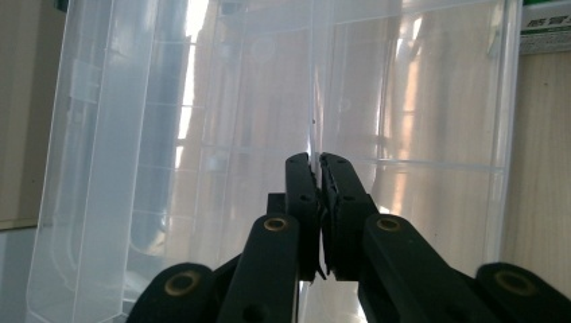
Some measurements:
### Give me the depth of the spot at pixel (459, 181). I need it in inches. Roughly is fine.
Close to 10 in.

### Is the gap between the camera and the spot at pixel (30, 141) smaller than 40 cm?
no

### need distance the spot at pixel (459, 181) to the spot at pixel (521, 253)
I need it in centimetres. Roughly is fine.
approx 7 cm

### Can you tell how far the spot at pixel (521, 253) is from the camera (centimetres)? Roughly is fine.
22 cm or so.

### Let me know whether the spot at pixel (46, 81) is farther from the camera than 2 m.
no

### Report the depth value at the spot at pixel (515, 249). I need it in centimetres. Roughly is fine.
I'd estimate 23 cm.

